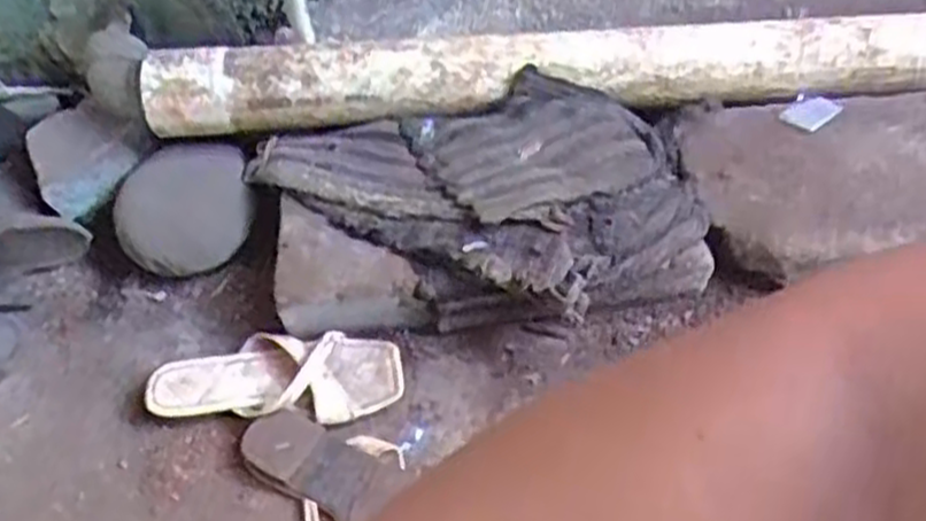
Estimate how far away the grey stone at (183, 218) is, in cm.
101.2
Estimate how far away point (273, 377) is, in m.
0.856
